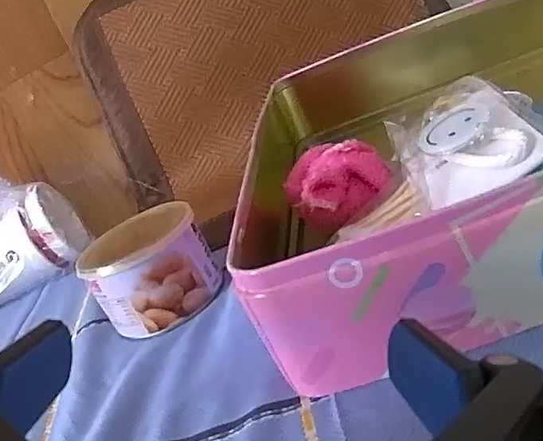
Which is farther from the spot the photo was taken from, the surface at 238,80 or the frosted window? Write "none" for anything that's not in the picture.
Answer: none
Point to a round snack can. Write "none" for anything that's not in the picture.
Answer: 151,271
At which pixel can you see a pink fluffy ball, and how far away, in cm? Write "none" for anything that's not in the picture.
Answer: 338,171, 32 centimetres
